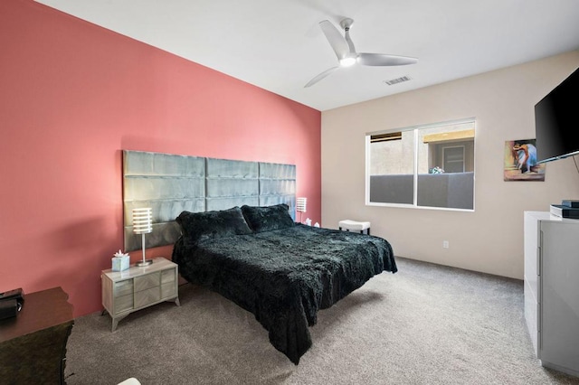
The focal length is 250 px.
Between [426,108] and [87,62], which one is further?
[426,108]

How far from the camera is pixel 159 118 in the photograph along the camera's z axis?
318 cm

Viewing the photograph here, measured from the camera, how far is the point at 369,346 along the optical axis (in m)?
2.15

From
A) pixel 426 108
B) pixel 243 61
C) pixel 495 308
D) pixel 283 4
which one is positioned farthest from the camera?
pixel 426 108

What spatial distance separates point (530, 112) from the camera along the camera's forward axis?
3.37 metres

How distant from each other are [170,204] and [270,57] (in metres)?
2.29

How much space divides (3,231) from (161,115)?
1865 millimetres

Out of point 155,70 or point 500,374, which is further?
point 155,70

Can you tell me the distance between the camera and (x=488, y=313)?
2.68 m

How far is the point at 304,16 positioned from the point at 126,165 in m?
2.46

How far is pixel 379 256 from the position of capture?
2957mm

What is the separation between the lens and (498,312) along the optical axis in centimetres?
269

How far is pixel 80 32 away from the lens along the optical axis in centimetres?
259

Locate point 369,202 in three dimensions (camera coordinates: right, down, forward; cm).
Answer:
(162, 21, 514)

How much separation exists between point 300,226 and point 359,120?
2549 millimetres

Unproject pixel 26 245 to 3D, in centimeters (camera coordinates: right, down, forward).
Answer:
(-239, 48, 231)

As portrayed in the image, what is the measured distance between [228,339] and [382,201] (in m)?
3.88

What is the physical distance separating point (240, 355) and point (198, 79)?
337 cm

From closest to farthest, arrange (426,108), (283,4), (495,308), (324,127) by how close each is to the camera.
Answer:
(283,4)
(495,308)
(426,108)
(324,127)

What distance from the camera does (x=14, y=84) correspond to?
2.25 m

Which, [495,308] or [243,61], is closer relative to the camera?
[495,308]

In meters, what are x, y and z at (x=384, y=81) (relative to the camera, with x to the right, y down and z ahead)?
(1.50, -1.76, 4.03)

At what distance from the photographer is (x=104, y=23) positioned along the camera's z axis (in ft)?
8.68
